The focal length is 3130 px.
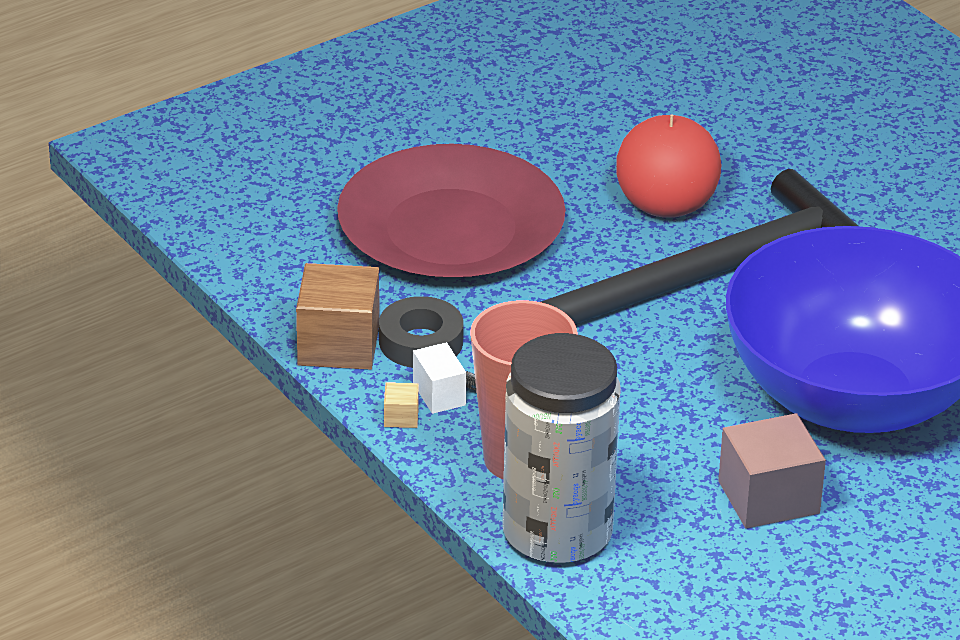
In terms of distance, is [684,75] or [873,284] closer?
[873,284]

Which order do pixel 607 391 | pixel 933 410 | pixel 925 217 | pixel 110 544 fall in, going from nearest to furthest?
pixel 607 391
pixel 933 410
pixel 925 217
pixel 110 544

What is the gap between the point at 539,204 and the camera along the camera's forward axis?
7.998 feet

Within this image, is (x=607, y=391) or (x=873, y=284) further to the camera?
(x=873, y=284)

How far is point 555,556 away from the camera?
6.953 feet

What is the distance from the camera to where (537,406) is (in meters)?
2.05

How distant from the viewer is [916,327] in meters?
2.31

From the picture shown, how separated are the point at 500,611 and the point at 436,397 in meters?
0.78

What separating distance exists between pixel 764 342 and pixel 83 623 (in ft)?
3.06

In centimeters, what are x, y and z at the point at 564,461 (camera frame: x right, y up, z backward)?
(5.6, -9.4, -206.7)

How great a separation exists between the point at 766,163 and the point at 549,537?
518 mm

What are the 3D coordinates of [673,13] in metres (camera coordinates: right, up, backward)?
(0.166, 0.263, -2.686)

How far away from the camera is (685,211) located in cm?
242.5

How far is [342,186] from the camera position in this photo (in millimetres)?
2477

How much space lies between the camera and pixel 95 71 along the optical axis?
3.71 meters

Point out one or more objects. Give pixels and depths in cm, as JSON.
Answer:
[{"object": "block", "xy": [771, 470], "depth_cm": 213.4}, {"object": "plate", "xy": [451, 210], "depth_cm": 244.6}]

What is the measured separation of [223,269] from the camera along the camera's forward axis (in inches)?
94.02
